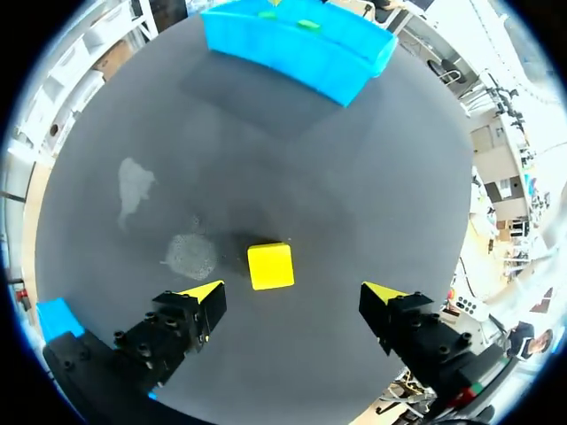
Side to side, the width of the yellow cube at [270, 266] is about 1.2 inches.
